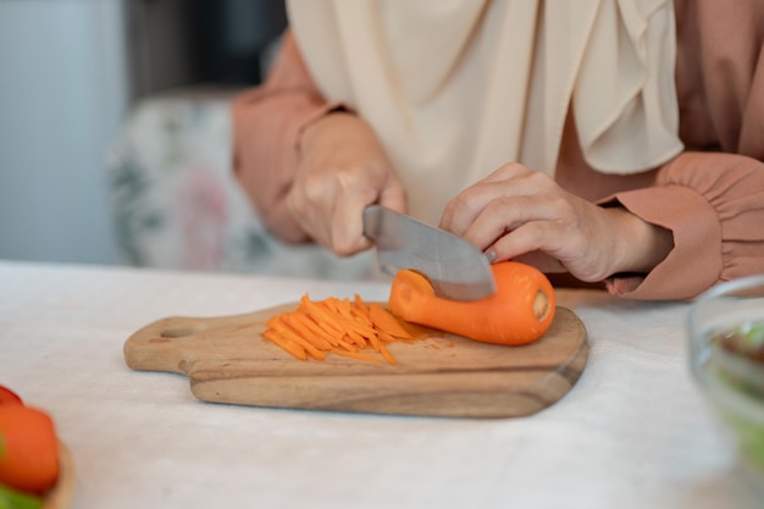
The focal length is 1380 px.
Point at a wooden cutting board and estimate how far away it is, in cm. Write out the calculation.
Location: (366, 383)
Edges: (125, 358), (579, 376)
Size in pixels = √((579 - 125)² + (376 - 358)²) = 454 px
Real size ≈ 33.1 cm
Distance = focal length · real size / size in pixels = 1380 · 33.1 / 454 = 100.6 cm
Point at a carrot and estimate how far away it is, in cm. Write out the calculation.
Location: (481, 315)
Edges: (388, 303), (554, 308)
Size in pixels = √((554 - 388)² + (308 - 303)²) = 166 px
Real size ≈ 12.3 cm
Distance = focal length · real size / size in pixels = 1380 · 12.3 / 166 = 102.3 cm
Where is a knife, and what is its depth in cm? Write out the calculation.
Location: (428, 254)
Edges: (364, 219), (494, 291)
Size in pixels = √((494 - 364)² + (291 - 219)²) = 149 px
Real size ≈ 11.5 cm
Distance = focal length · real size / size in pixels = 1380 · 11.5 / 149 = 106.5 cm
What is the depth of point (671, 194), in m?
1.13
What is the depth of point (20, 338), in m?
1.17
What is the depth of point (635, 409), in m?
0.96
